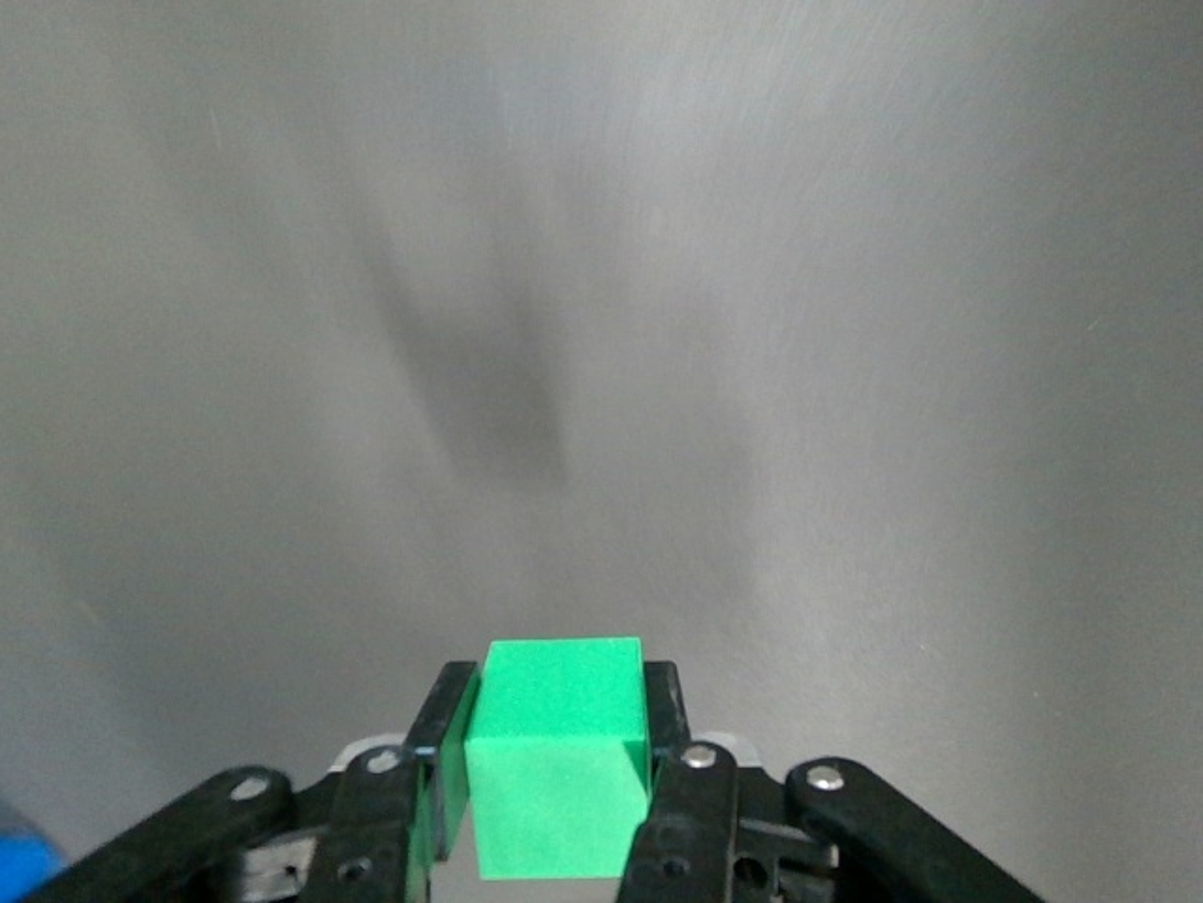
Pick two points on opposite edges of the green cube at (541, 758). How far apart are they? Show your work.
True size ~ 3.3 cm
Endpoints: (467, 758), (649, 758)
Size in the image = 649 - 467 = 182 px
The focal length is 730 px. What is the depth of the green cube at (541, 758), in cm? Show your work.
Depth = focal length * true size / size in the image = 730 * 3.3 / 182 = 13.2 cm
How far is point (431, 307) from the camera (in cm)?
22.4
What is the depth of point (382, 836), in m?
0.092
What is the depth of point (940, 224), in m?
0.207
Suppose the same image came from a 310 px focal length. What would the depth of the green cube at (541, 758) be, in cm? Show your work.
Depth = focal length * true size / size in the image = 310 * 3.3 / 182 = 5.6 cm
